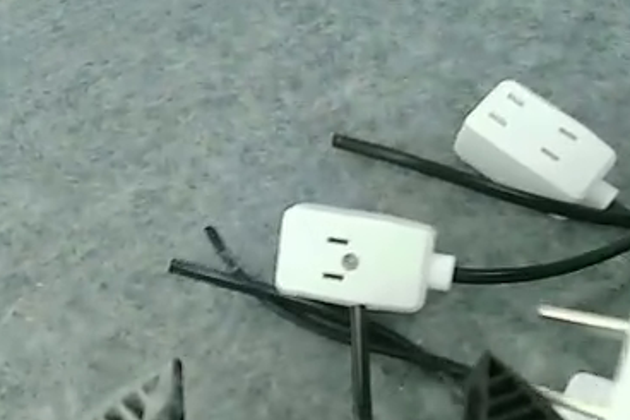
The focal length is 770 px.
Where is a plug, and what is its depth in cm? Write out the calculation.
Position in the image: (517, 139)
Edges: (472, 111), (613, 199)
Apparent span = √((613 - 472)² + (199 - 111)²) = 166 px
Real span ≈ 5.7 cm
Depth = focal length · real span / apparent span = 770 · 5.7 / 166 = 26.4 cm
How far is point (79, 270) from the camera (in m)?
0.288
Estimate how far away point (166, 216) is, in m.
0.298
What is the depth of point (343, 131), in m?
0.311
